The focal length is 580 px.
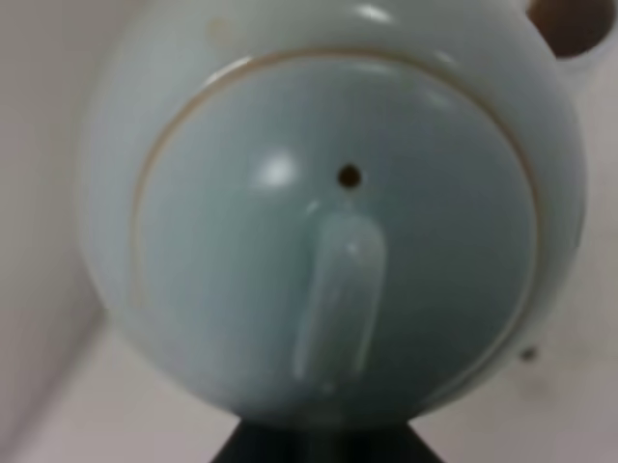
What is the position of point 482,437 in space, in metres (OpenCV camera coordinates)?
(0.087, 0.105, 0.307)

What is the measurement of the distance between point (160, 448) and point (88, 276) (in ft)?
0.48

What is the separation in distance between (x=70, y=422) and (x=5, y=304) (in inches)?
5.22

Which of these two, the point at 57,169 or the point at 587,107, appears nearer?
the point at 587,107

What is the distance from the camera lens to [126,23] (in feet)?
1.27

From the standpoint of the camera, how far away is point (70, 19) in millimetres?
366

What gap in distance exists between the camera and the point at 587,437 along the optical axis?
280 millimetres

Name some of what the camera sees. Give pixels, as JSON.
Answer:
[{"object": "blue porcelain teapot", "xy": [339, 211]}]

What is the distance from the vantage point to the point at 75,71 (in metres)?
0.38

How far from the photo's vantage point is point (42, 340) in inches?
18.83

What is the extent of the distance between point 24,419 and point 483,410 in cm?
40.0

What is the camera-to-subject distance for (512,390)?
30.3 cm

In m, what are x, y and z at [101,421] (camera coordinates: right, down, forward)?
(-0.175, 0.153, 0.487)

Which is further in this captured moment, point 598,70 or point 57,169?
point 57,169

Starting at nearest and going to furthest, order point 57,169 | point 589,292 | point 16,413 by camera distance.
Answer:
point 589,292, point 57,169, point 16,413

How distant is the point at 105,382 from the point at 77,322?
0.06 m

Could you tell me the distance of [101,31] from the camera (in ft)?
1.25

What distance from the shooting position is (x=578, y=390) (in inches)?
11.22
